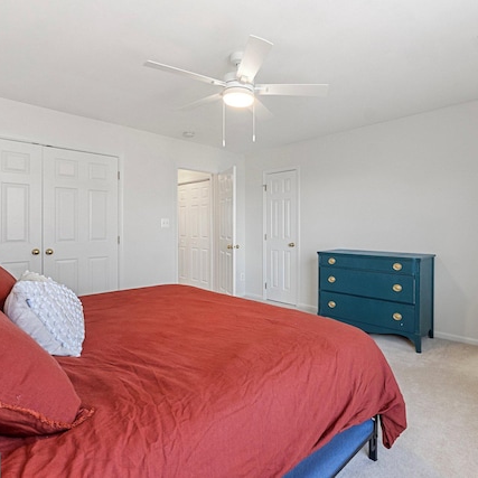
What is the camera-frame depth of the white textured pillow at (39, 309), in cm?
126.1
